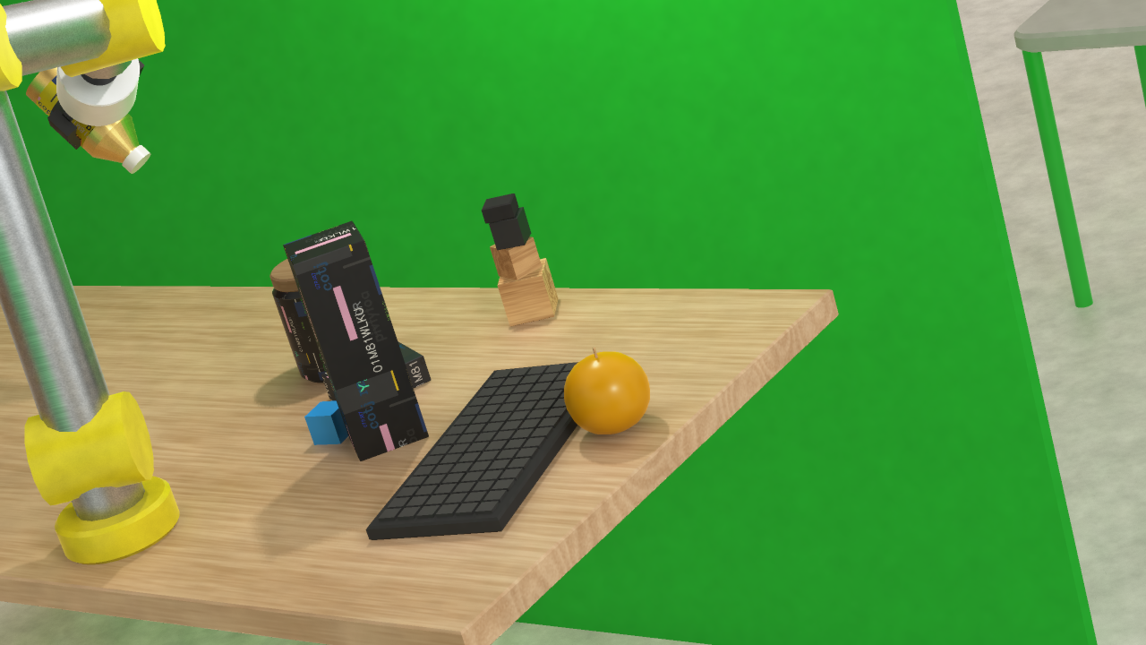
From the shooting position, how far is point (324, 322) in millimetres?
2166

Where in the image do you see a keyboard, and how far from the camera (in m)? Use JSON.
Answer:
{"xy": [483, 458], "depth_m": 2.106}

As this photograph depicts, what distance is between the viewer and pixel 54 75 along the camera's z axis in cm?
249.1

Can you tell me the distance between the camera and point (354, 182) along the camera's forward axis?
3062mm

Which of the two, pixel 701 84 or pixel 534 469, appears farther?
pixel 701 84

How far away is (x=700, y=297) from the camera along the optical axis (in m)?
2.360

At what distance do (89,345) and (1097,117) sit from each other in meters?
2.770

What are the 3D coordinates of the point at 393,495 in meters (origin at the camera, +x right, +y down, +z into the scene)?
(-0.159, 0.154, 2.092)

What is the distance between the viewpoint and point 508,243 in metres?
2.401

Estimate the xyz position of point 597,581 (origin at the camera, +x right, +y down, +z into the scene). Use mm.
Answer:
(33, 346, 3151)

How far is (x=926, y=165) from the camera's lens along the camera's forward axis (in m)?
2.549

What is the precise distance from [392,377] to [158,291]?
2.421ft

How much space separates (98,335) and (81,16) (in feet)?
2.153

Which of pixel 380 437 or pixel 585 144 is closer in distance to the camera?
pixel 380 437

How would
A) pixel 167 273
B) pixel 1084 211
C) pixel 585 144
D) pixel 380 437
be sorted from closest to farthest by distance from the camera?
pixel 380 437
pixel 585 144
pixel 167 273
pixel 1084 211

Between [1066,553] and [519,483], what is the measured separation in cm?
89.0

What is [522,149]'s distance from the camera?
2.870m

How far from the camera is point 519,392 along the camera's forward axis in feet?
7.287
